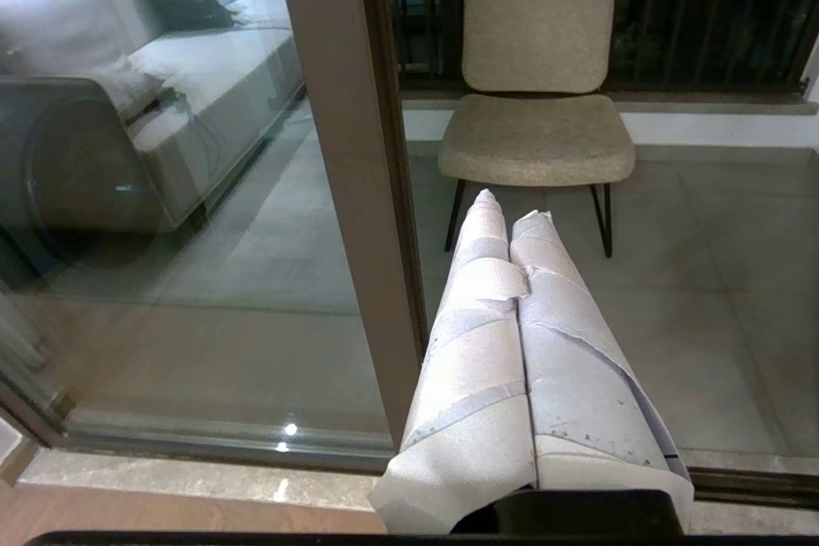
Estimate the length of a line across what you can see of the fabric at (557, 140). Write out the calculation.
True size ≈ 63.4 cm
Edges: (442, 139), (631, 141)
Apparent size = sqrt((631 - 442)^2 + (141 - 139)^2) = 189 px
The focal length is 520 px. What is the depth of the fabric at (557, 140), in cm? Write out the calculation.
Depth = focal length * true size / apparent size = 520 * 63.4 / 189 = 174.4 cm
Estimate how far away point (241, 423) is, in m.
1.205
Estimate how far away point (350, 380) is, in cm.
103.3
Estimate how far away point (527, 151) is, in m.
1.704
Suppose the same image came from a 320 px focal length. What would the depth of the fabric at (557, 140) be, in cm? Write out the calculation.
Depth = focal length * true size / apparent size = 320 * 63.4 / 189 = 107.3 cm
